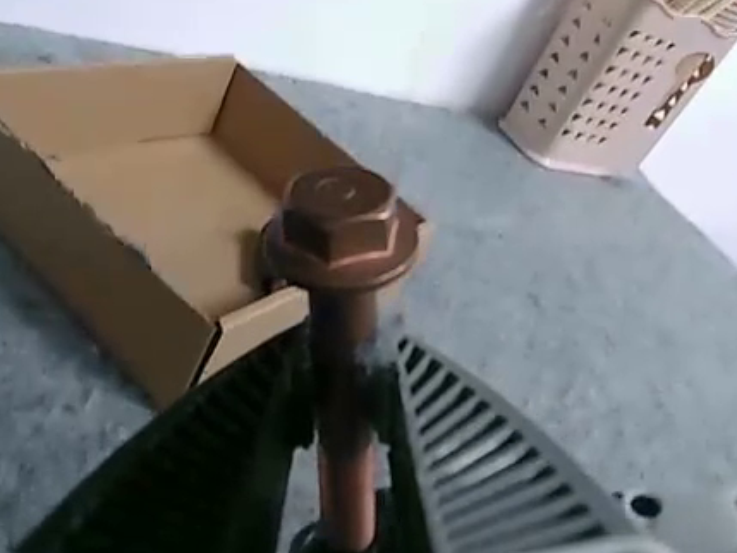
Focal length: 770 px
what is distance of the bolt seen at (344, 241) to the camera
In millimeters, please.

106 millimeters

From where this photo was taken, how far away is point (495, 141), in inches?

25.1 inches

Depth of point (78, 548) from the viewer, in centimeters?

8.7 centimeters

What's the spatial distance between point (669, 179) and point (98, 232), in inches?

28.3 inches

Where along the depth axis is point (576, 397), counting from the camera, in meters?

0.408 meters

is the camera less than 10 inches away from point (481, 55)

no

